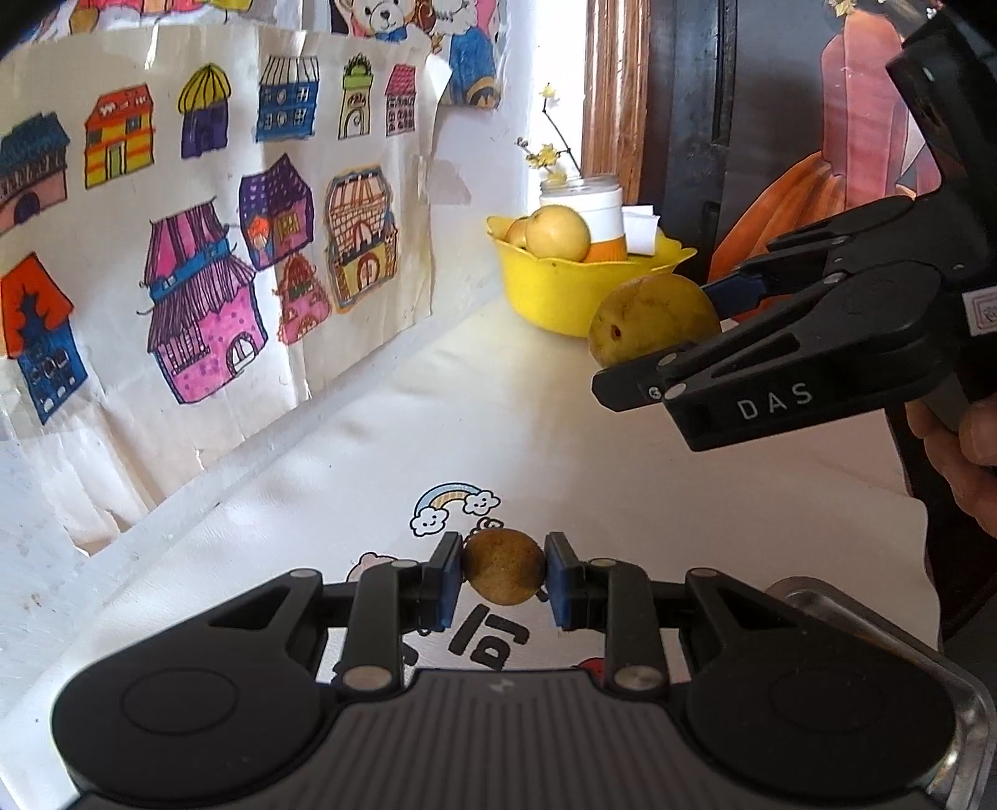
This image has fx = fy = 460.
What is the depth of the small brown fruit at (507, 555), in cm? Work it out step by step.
Physical span ≈ 2.5 cm
Edge pixels: (487, 601), (518, 531)
Apparent span = √((518 - 487)² + (601 - 531)²) = 77 px
Distance from the camera = focal length × physical span / apparent span = 460 × 2.5 / 77 = 14.9 cm
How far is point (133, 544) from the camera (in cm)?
21.2
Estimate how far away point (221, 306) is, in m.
0.232
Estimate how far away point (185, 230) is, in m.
0.192
